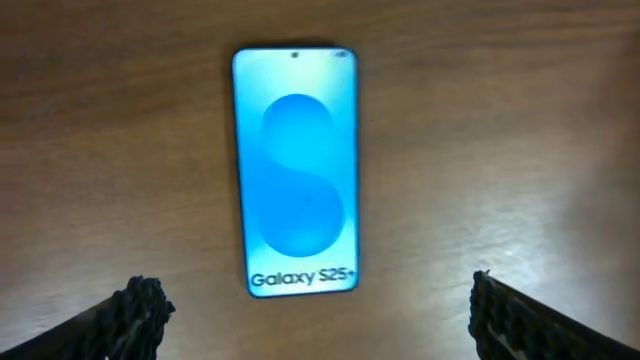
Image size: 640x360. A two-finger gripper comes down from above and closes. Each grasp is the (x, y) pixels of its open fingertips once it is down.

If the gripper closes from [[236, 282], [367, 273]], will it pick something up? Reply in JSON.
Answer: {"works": false, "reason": "off_balance"}

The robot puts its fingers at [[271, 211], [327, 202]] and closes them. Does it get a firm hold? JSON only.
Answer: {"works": false, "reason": "too_narrow"}

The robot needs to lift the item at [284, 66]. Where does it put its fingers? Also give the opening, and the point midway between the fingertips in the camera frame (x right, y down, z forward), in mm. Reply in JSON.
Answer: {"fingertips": [[227, 182], [366, 174]], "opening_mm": 90, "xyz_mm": [-14, -2, 210]}

